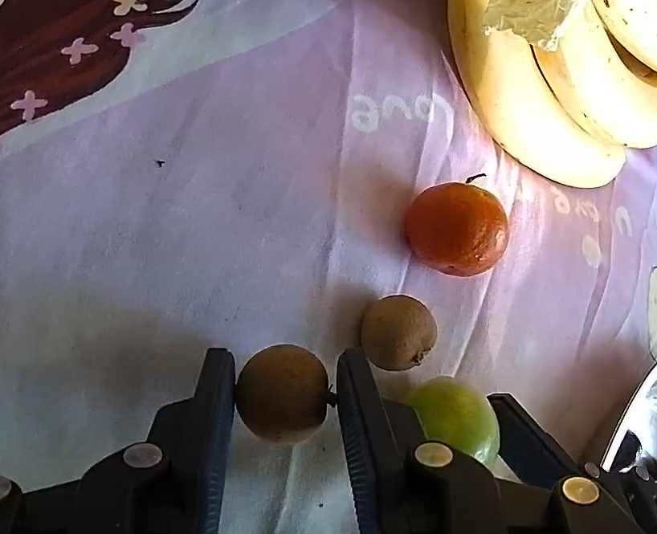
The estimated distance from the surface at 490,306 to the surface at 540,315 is 1.3 in.
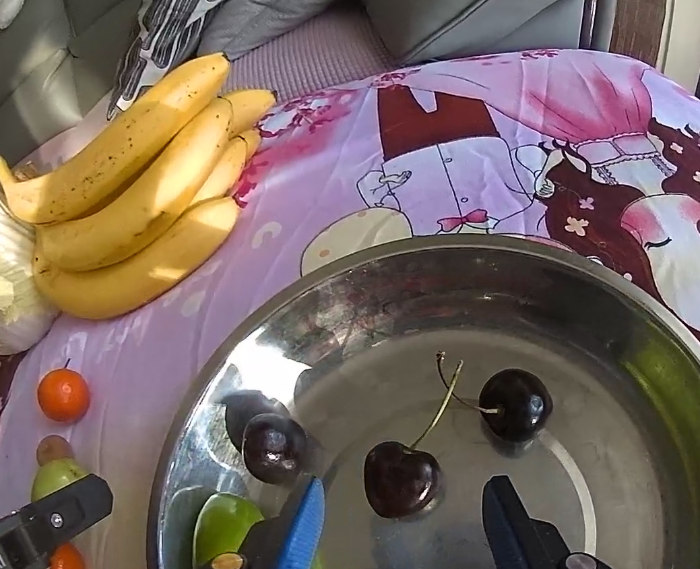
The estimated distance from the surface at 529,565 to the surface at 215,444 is 5.5 in.
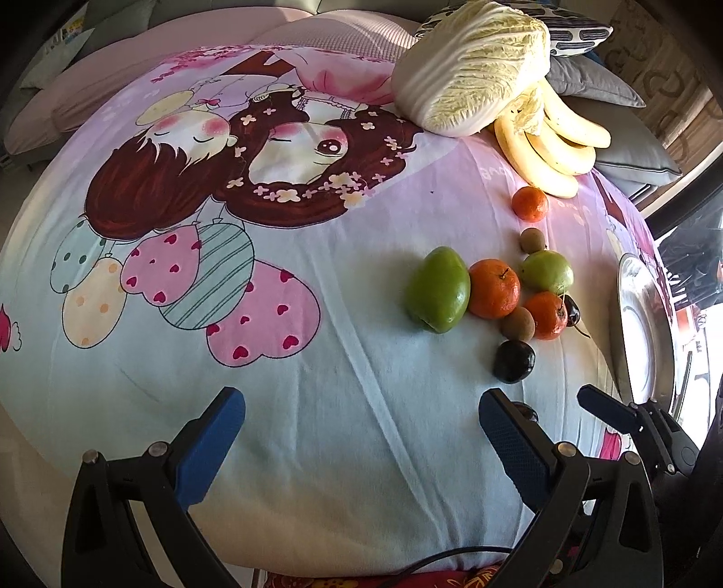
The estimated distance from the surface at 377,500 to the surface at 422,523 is 1.4 in.
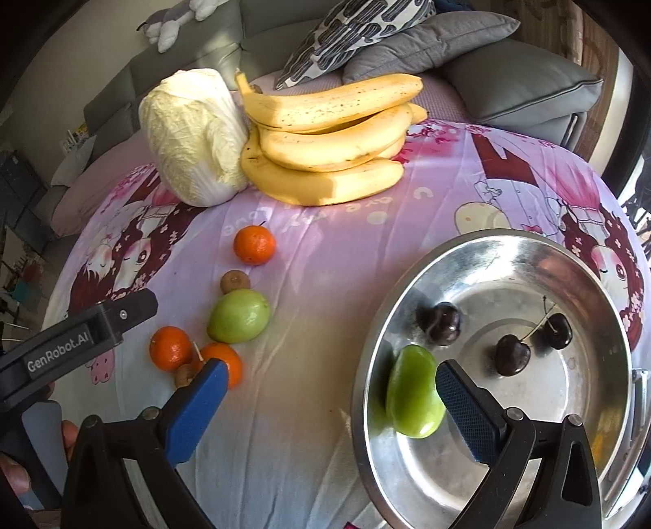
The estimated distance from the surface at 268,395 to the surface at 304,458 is 2.1 in.
